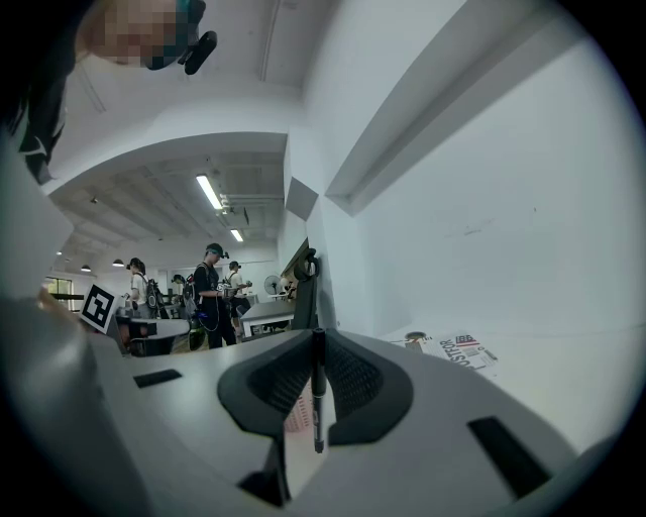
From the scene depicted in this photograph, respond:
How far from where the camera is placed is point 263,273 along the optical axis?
17.194 ft

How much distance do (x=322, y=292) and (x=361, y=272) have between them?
0.922 ft

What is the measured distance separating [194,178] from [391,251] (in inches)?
152.88

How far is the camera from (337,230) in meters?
0.862

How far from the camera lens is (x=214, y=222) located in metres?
4.476

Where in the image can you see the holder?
(295, 416)

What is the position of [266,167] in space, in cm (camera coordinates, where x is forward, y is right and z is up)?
(256.4, -106.9, 169.1)

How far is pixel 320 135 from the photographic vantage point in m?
0.842

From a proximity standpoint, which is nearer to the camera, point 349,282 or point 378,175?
point 378,175

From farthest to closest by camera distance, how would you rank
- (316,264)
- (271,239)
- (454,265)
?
1. (271,239)
2. (316,264)
3. (454,265)

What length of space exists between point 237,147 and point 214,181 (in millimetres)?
2201

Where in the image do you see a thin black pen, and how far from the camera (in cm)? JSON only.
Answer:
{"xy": [318, 389], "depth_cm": 10.4}

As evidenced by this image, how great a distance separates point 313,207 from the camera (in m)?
1.018

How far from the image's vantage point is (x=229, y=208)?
323.2 centimetres

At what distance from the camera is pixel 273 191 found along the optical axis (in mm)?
3317

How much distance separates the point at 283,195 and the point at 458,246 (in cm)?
349.6

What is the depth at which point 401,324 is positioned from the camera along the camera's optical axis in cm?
59.5

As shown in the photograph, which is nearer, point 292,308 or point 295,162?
point 295,162

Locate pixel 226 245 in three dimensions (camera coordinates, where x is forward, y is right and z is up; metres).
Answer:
(5.107, -3.590, 0.374)
